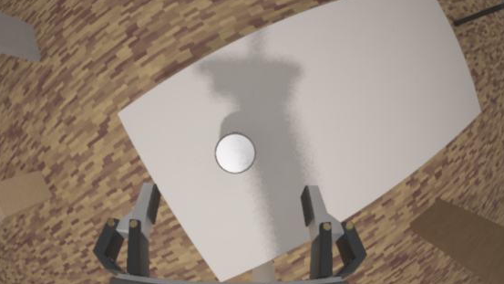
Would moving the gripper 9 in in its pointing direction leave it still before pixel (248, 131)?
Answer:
yes
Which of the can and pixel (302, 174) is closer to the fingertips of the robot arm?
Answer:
the can
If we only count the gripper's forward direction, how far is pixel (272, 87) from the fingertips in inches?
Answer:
14.5 in
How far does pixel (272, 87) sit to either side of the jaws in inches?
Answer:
3.5 in right
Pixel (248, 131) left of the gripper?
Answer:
no
